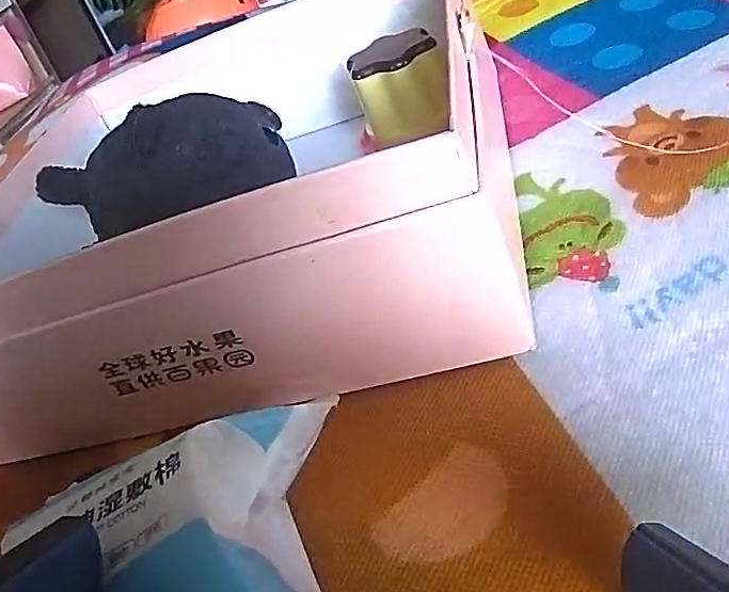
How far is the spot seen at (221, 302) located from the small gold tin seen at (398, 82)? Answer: ~14.0 centimeters
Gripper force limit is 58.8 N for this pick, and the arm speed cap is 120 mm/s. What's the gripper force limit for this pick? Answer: 58.8 N
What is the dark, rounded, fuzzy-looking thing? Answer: a plush toy
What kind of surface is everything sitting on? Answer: a colorful patterned mat
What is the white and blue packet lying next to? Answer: the pink box
